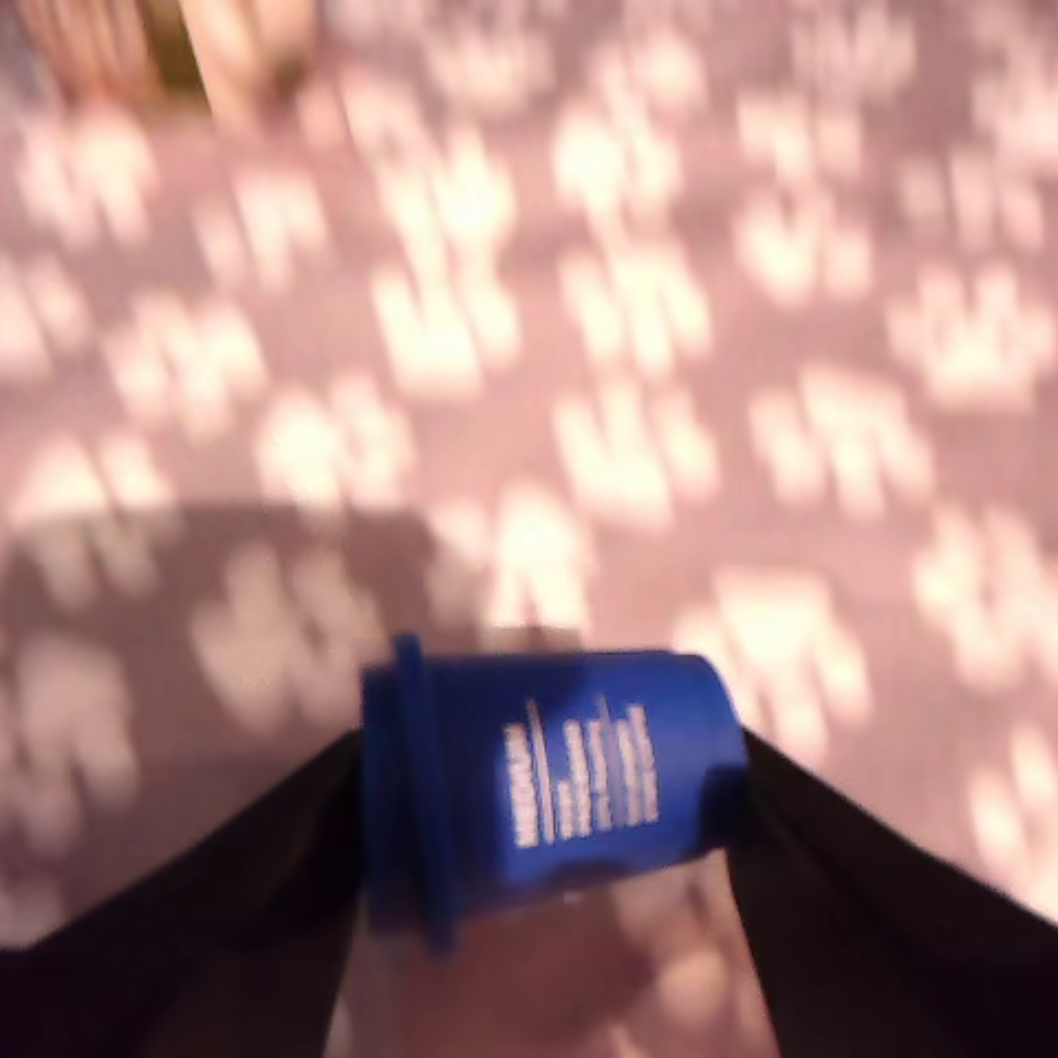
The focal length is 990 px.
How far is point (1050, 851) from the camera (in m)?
0.156
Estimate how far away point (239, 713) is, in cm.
17.4
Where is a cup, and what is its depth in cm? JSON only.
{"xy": [525, 776], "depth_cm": 10.1}
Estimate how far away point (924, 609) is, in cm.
17.9
